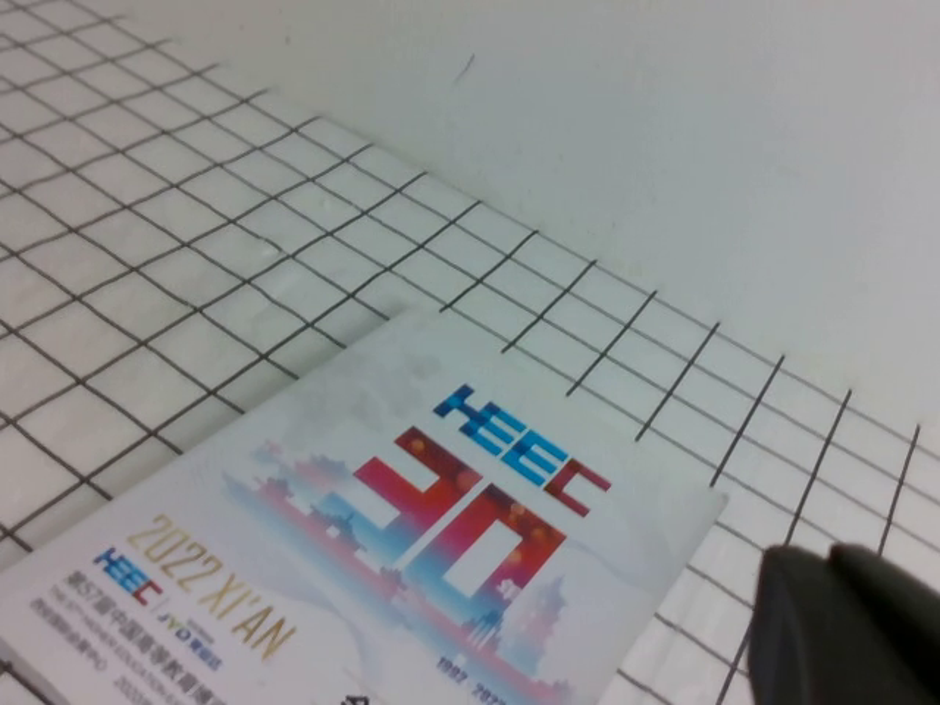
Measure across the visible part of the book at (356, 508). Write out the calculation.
Physical span ≈ 30.1 cm
Edges: (102, 508), (720, 508)
Span in the image = 720 − 102 = 618 px
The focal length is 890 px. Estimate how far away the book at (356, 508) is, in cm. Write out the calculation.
Depth = focal length × physical span / span in the image = 890 × 30.1 / 618 = 43.3 cm
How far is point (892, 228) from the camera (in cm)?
53.5
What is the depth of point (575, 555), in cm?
42.6
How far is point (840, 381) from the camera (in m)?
0.602
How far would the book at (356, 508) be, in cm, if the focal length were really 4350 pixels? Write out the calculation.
Depth = focal length × physical span / span in the image = 4350 × 30.1 / 618 = 211.9 cm
